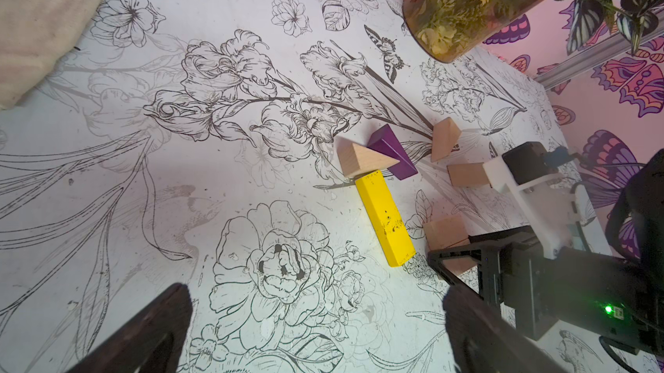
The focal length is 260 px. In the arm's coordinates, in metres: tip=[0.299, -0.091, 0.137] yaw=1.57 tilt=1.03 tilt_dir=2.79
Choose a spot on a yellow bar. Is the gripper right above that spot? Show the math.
Yellow bar: at (374, 192)
Going straight down, the gripper lands at: (236, 296)
Gap right in the image ≈ 0.129 m
Gap up in the image ≈ 0.090 m
Image right, in the arm's axes = (cos(yaw), sin(yaw)) = (cos(1.57), sin(1.57)) = (0.001, 1.000)
Image up, in the arm's axes = (-sin(yaw), cos(yaw)) = (-1.000, 0.001)
Move = gap right * image right + gap up * image up = 0.129 * (0.001, 1.000) + 0.090 * (-1.000, 0.001) = (-0.090, 0.129) m
New position = tip + move = (0.299, -0.091) + (-0.090, 0.129) = (0.209, 0.038) m
Distance to move = sqrt((-0.090)^2 + 0.129^2) = 0.157 m
Lined up (within 0.02 m)? 0.157 >= 0.02, so no
